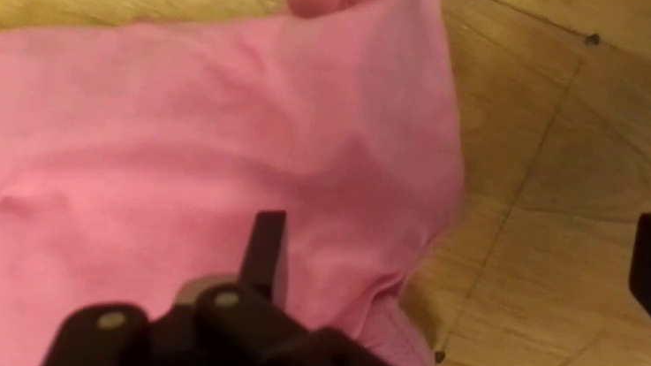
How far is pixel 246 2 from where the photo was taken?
0.836 ft

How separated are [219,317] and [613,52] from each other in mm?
211

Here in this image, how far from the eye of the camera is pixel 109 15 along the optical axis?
25.8 centimetres

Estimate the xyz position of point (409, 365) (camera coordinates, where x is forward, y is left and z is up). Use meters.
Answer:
(0.280, -0.036, -0.077)

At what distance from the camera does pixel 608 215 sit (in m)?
0.28

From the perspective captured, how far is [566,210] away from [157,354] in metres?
0.21

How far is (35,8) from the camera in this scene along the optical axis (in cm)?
25.8

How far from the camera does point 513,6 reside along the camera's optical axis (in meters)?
0.25

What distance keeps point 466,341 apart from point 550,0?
15.3 cm

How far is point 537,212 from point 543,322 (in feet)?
0.17

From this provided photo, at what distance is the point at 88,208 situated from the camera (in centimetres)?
21.3

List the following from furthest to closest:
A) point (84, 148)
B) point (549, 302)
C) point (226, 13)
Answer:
point (549, 302) → point (226, 13) → point (84, 148)

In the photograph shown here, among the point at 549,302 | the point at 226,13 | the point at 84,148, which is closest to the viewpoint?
the point at 84,148

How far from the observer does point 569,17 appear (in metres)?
0.25

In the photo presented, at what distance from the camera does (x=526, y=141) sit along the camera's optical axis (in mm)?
268

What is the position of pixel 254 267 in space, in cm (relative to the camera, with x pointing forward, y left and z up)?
(13.0, 1.4, -1.7)

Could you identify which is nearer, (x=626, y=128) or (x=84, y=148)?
(x=84, y=148)

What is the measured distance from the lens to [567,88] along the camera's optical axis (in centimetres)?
26.1

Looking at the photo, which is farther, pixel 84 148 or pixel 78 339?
pixel 84 148

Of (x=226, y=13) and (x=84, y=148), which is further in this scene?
(x=226, y=13)

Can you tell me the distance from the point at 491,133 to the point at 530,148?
0.02 metres

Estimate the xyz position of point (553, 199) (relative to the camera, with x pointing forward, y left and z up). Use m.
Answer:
(0.276, -0.097, -0.007)
